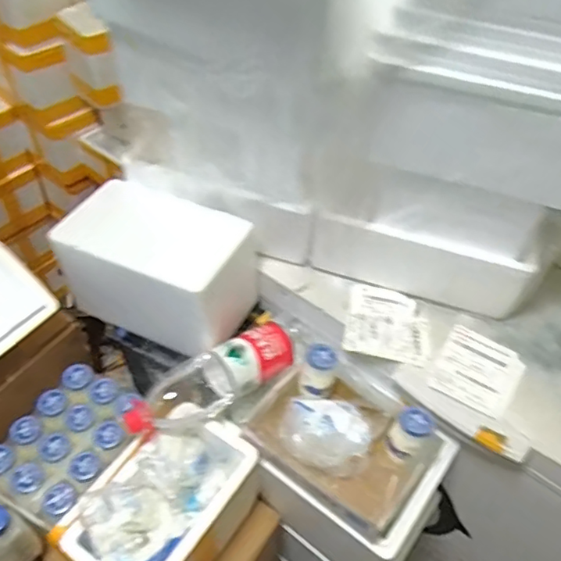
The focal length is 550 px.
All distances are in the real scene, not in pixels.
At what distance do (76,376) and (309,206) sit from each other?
1.601ft

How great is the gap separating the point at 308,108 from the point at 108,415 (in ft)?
1.929

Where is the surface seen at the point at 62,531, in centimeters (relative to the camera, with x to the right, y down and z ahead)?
(-28.7, 33.0, 72.3)

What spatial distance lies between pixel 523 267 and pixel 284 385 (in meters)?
0.408

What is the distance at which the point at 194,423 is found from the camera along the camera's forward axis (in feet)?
2.736

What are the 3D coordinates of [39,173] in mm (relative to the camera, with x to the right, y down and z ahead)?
(-671, -299, 1532)

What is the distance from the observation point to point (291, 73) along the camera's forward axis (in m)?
0.655

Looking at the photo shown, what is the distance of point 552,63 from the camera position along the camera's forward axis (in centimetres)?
62.6

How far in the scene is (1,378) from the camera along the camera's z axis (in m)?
0.868

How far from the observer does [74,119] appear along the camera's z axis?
135.9cm

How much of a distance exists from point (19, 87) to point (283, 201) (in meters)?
0.810

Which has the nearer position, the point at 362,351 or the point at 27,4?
the point at 362,351

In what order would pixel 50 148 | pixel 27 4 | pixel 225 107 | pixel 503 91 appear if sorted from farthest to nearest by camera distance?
pixel 50 148 → pixel 27 4 → pixel 225 107 → pixel 503 91

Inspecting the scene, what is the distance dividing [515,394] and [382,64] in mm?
525

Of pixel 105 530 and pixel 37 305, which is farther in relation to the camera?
pixel 37 305

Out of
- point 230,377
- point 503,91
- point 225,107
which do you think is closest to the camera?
point 503,91

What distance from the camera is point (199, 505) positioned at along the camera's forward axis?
0.755m

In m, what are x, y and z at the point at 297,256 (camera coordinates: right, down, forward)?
(0.029, -0.042, 0.959)

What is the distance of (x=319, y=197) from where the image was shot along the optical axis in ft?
2.834

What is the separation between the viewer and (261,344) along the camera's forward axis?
85.5cm

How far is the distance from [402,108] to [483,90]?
0.096 m

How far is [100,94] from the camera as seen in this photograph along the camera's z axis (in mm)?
1174
